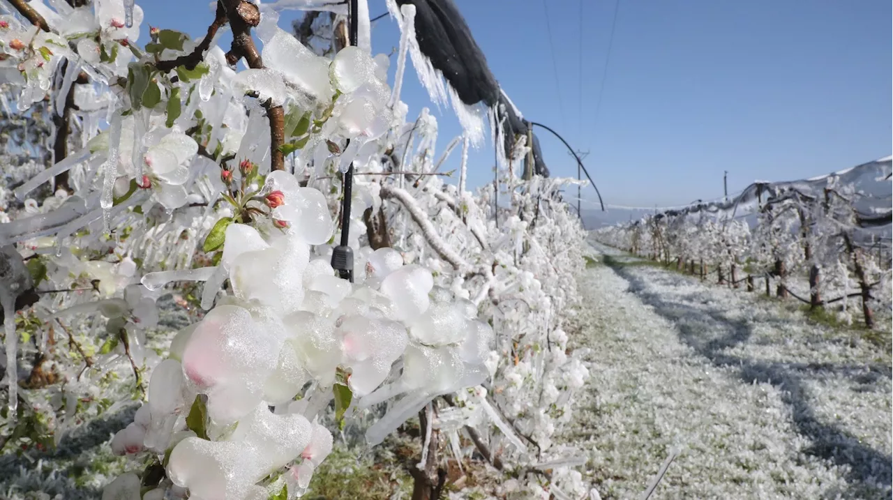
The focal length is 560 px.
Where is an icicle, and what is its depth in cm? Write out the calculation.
Position in the image: (111, 169)
Opposite edges: (104, 229), (117, 111)
Span in the image = √((117 − 104)² + (229 − 111)²) = 119 px
Actual span ≈ 10.5 cm
Depth = focal length × actual span / span in the image = 560 × 10.5 / 119 = 49.4 cm
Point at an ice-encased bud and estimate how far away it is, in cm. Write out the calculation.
Position in the image: (370, 350)
Opposite edges: (362, 395), (375, 320)
Span in the image = √((375 − 362)² + (395 − 320)²) = 76 px
Actual span ≈ 6.1 cm
Depth = focal length × actual span / span in the image = 560 × 6.1 / 76 = 44.9 cm
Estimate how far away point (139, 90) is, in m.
0.502
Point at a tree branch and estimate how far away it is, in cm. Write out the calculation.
Position in the image: (425, 226)
Opposite edges: (389, 185), (462, 268)
Span in the image = √((462 − 389)² + (268 − 185)²) = 111 px
Actual span ≈ 21.4 cm
Depth = focal length × actual span / span in the image = 560 × 21.4 / 111 = 108.0 cm
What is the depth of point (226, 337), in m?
0.389
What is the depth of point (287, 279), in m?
0.423
